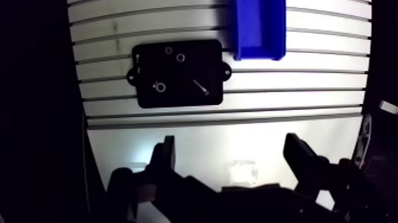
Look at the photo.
Report the depth value at the blue bin near <257, 36>. Use meters. Reply in plain English.

The blue bin near <257, 36> sits about 0.479 m away.

Report the depth value at the black tray near <177, 74>. Use meters. Reply in plain English.

The black tray near <177, 74> sits about 0.515 m away.

Report the depth value at point <180, 165>. Use meters. Reply in plain English.

Point <180, 165> sits about 0.610 m away.

Report the depth value at the slotted aluminium table near <307, 83>. Use meters. Reply in plain English.

The slotted aluminium table near <307, 83> sits about 0.518 m away.

Report the depth value at point <209, 62>. Use meters. Reply in plain English.

Point <209, 62> sits about 0.502 m away.

